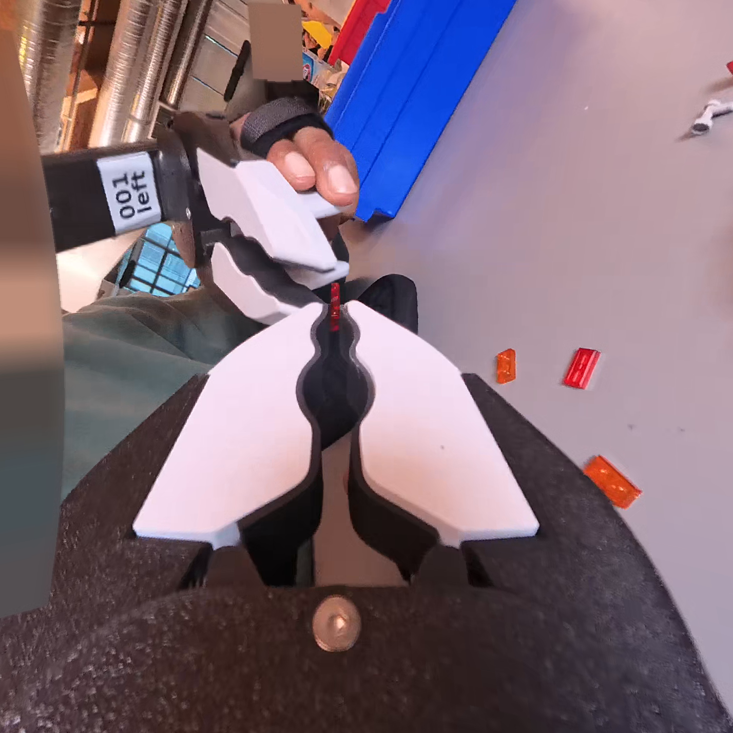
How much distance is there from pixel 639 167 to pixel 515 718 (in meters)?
0.217

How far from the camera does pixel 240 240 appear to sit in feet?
0.615

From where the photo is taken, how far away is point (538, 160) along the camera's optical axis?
256 millimetres

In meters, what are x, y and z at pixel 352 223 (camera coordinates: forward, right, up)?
(0.594, -0.024, 0.216)

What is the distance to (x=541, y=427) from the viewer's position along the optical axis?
18.0 centimetres

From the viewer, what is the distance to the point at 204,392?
0.088 metres

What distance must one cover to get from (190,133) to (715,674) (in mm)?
250

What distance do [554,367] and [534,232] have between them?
0.089 metres

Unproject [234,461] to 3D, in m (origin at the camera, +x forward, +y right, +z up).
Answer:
(0.075, -0.024, -0.016)

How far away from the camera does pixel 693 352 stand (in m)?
0.142

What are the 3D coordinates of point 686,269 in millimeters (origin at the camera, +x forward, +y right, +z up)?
(153, 112, 36)

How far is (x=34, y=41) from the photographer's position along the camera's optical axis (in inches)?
100.43

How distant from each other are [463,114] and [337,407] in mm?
311

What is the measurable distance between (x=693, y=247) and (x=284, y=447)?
0.163m

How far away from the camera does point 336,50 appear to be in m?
0.640

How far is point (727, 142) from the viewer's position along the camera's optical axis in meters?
0.158

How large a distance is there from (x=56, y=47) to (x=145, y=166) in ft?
13.135

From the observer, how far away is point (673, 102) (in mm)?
186
